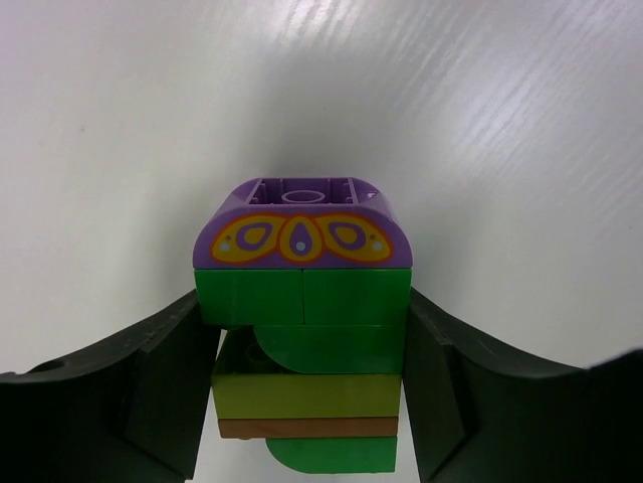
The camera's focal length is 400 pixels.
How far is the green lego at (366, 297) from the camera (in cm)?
11.3
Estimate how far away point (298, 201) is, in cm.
11.9
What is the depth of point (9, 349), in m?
0.161
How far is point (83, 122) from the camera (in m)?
0.126
